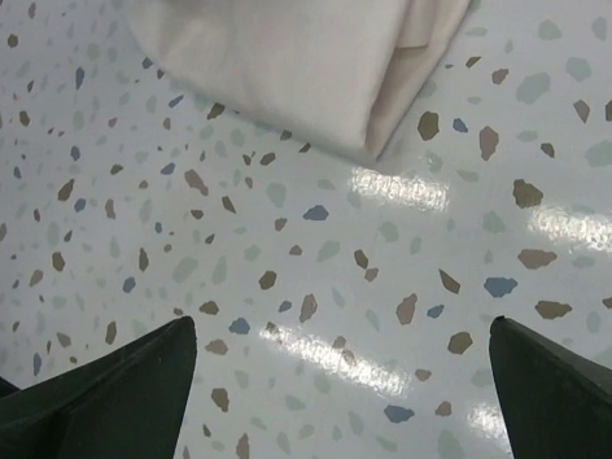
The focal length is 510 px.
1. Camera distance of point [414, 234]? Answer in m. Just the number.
0.325
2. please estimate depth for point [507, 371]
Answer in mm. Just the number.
127
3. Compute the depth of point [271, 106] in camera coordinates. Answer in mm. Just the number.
369
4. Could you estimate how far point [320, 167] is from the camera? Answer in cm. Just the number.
36.6
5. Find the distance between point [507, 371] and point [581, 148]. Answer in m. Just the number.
0.206
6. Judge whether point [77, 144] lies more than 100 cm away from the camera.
Nope.
